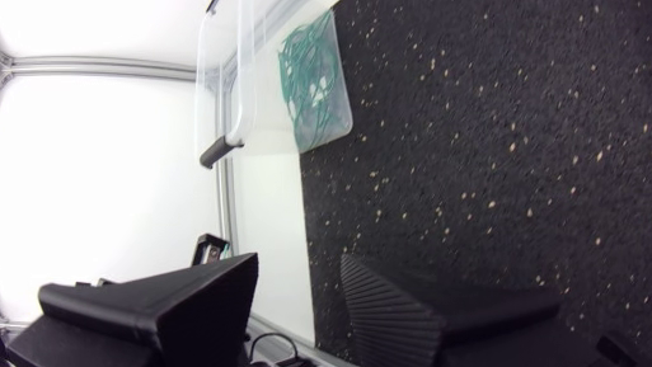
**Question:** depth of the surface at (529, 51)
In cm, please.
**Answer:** 20.6

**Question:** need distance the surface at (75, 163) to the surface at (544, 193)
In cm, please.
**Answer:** 89.8

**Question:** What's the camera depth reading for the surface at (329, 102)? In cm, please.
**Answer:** 37.7

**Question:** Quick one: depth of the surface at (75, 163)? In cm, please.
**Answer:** 53.2

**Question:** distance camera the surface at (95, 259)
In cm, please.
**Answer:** 54.0

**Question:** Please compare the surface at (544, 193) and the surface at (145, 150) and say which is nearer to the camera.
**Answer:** surface at (544, 193)

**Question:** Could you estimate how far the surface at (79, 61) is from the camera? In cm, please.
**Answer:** 51.6

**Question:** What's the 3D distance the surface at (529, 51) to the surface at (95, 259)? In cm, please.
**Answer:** 90.2

